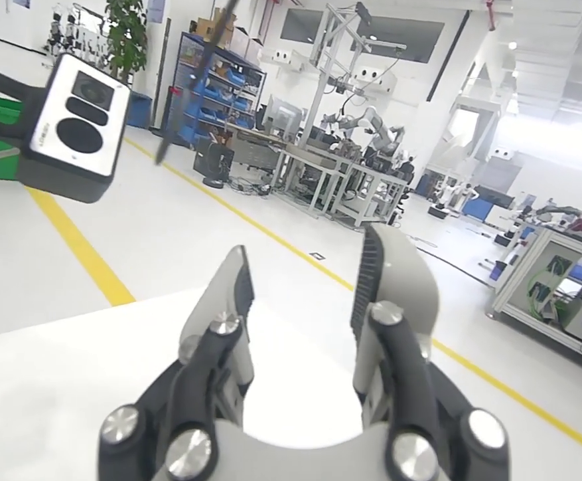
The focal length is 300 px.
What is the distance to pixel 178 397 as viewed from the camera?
0.069m

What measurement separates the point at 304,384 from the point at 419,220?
231.71 inches

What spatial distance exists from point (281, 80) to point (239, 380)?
267.12 inches

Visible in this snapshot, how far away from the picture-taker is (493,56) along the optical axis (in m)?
5.814

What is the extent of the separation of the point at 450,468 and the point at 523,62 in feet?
25.444

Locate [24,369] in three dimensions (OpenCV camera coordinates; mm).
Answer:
(-253, 123, 292)

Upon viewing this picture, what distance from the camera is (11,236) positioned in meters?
1.525

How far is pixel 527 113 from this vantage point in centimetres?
588.5

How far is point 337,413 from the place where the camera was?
359 millimetres

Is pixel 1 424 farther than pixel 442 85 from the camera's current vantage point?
No

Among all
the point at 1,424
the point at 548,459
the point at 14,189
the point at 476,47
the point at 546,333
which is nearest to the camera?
the point at 1,424

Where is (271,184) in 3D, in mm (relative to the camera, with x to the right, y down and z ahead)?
(-261, -762, 4111)

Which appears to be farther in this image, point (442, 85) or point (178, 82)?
point (442, 85)

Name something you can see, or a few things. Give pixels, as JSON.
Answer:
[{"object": "strap", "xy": [212, 45]}]

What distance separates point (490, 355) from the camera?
1.971 metres

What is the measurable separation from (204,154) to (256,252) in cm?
197.4

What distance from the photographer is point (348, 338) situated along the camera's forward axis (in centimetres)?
168.1

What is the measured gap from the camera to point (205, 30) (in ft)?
13.747
